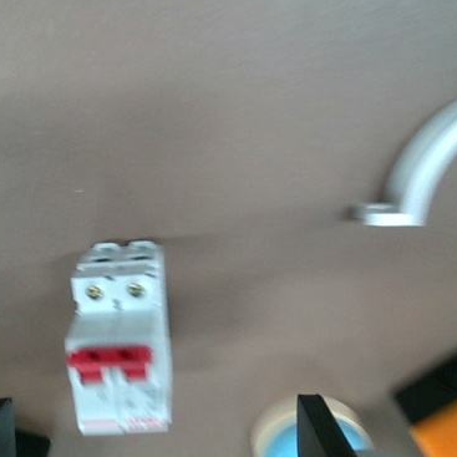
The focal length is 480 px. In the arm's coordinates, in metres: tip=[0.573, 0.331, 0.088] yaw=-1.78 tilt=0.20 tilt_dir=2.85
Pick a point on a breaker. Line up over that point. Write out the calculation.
Breaker: at (118, 354)
Spot straight below the gripper: (160, 359)
Gap right in the picture: about -0.015 m
Gap up in the picture: about 0.005 m
Picture right, in the arm's axes = (cos(yaw), sin(yaw)) = (cos(-1.78), sin(-1.78)) = (-0.208, -0.978)
Picture up, in the arm's axes = (-sin(yaw), cos(yaw)) = (0.978, -0.208)
Move = gap right * picture right + gap up * picture up = -0.015 * (-0.208, -0.978) + 0.005 * (0.978, -0.208) = (0.008, 0.014) m
Goal = tip + move = (0.573, 0.331) + (0.008, 0.014) = (0.581, 0.345) m
Distance to move = sqrt(0.008^2 + 0.014^2) = 0.016 m
Lined up before the move (within 0.02 m)? 0.016 < 0.02, so yes
